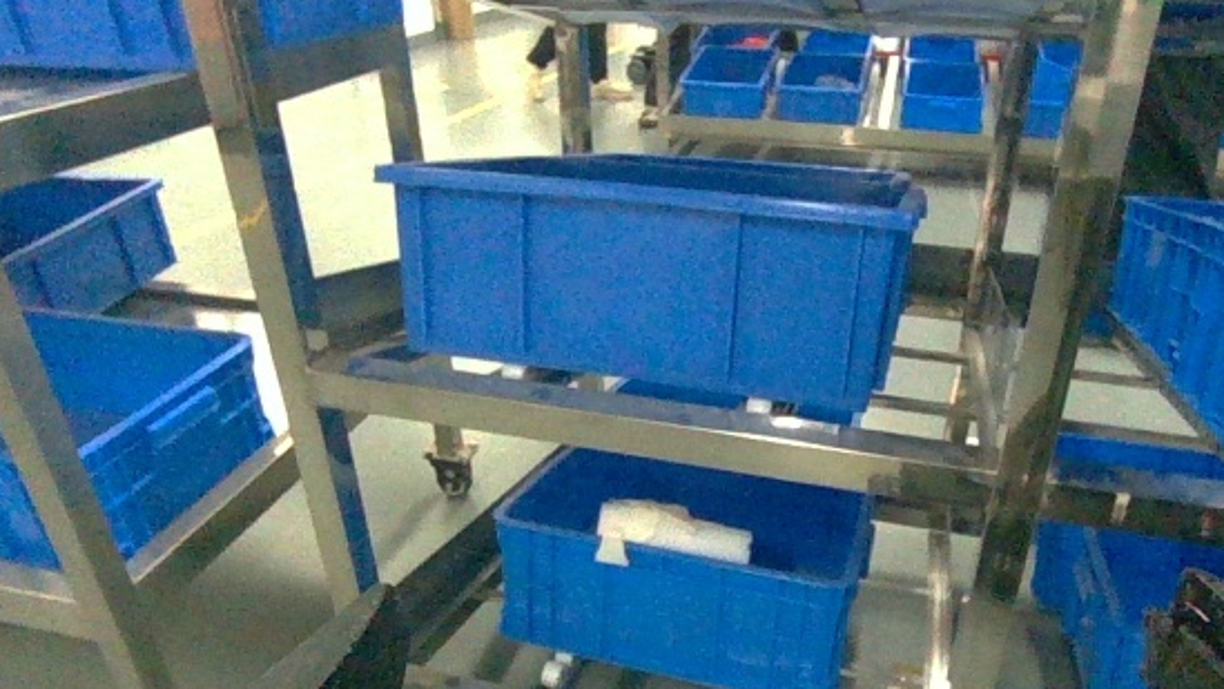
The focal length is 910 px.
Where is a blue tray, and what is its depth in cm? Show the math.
Pixel: (761, 629)
Endpoints: (502, 545), (849, 603)
Apparent size = sqrt((849 - 502)**2 + (603 - 545)**2) = 352 px
Actual size ~ 40.6 cm
Depth = focal length * actual size / apparent size = 910 * 40.6 / 352 = 105.0 cm
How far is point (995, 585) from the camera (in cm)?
76.5
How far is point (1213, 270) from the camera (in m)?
0.834
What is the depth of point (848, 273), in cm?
73.7
